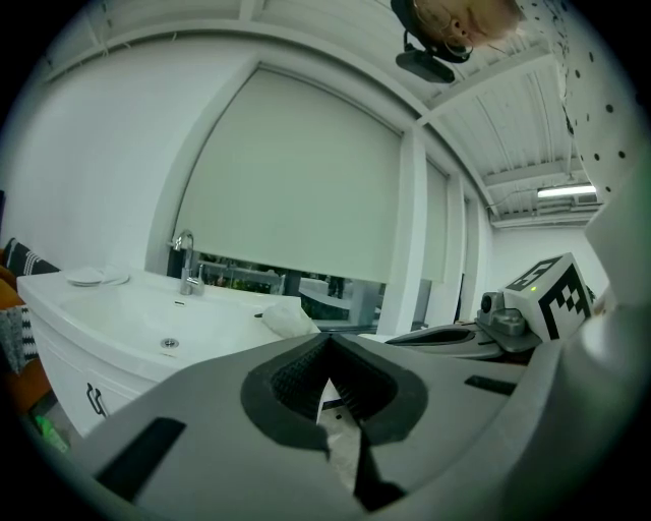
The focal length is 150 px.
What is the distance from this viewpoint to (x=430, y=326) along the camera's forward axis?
1667mm

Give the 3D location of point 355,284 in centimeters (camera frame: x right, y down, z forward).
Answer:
(30.0, 29.2, 161.6)

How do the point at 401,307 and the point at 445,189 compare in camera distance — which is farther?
the point at 445,189

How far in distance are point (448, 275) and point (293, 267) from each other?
6.087 ft

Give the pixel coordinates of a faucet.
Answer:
[186,286]

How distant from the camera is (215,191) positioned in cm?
70.2

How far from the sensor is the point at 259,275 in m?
1.390

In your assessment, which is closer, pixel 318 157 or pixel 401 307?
pixel 318 157

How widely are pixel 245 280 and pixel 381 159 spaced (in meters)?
1.669

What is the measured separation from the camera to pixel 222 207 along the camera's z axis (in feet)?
2.377

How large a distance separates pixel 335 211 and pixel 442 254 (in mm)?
1543

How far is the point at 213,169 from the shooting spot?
0.684 metres

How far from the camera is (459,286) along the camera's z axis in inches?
59.33

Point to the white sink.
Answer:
[132,315]

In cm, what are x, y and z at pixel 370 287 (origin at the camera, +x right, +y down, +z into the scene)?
(44.5, 31.2, 153.2)

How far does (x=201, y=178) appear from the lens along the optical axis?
662mm

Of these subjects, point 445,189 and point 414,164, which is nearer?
point 414,164

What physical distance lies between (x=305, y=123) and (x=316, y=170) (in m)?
0.398

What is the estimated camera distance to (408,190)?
1.206 m
